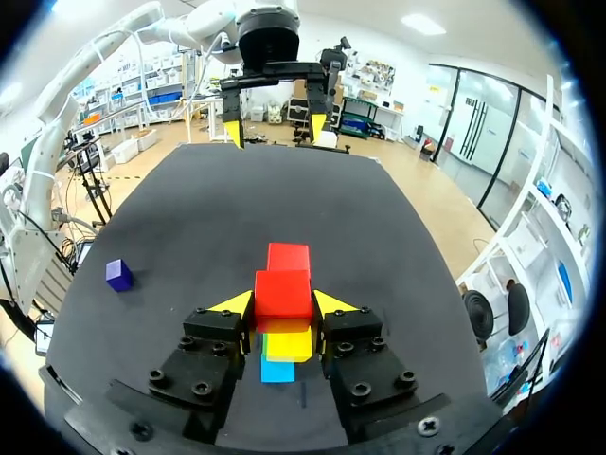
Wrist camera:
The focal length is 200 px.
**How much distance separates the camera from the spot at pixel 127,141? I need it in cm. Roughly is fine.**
About 197 cm.

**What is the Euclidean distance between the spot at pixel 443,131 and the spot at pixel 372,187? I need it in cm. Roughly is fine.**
About 428 cm.

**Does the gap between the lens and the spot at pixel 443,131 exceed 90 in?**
Yep.

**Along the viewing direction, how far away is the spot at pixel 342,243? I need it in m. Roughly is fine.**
About 0.32 m.

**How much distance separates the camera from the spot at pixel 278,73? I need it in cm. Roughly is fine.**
About 20 cm.

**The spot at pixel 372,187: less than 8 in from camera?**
Nope.

